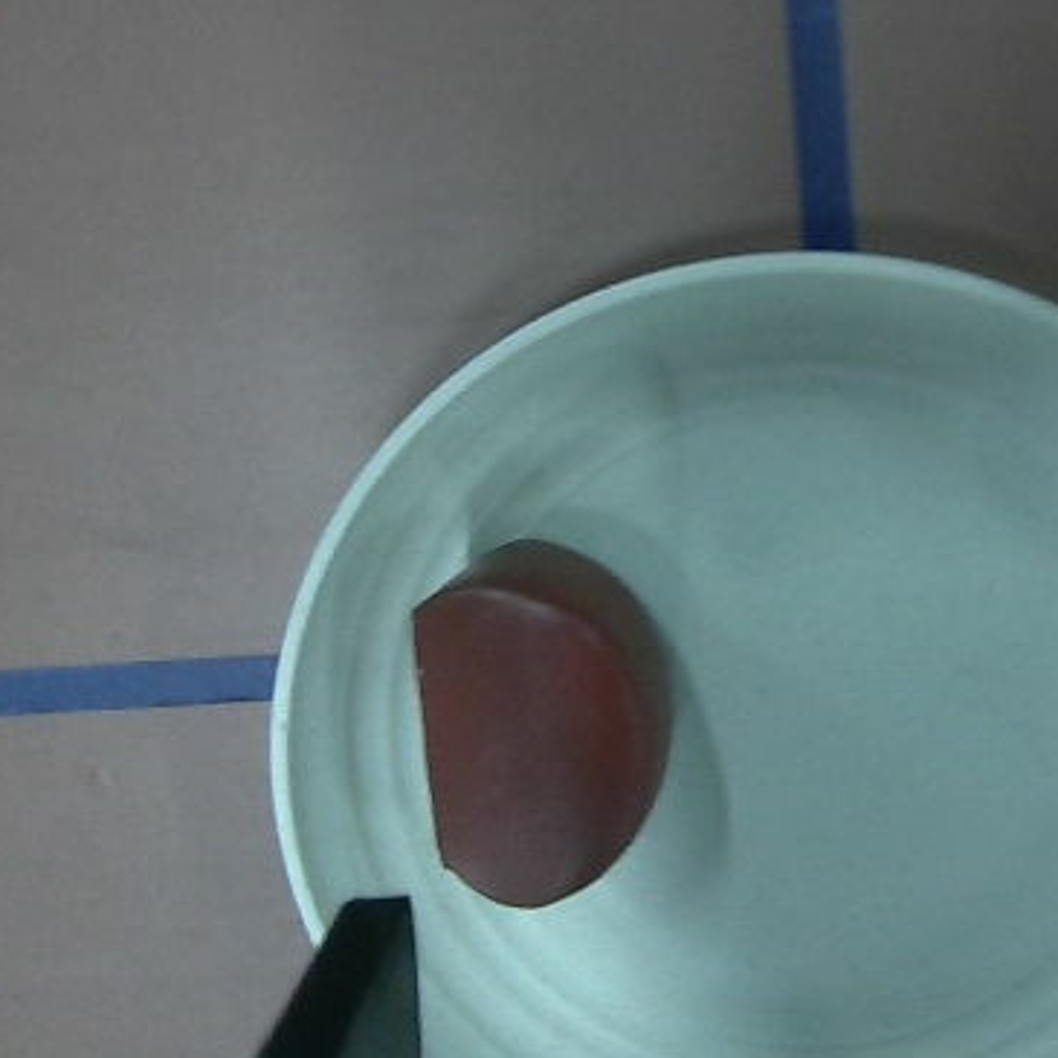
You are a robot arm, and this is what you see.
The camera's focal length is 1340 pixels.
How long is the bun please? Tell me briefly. Measured end to end, the bun is approximately 6.2cm.
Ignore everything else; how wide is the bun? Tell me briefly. The bun measures 4.3cm across.
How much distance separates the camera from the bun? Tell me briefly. The camera is separated from the bun by 22.4cm.
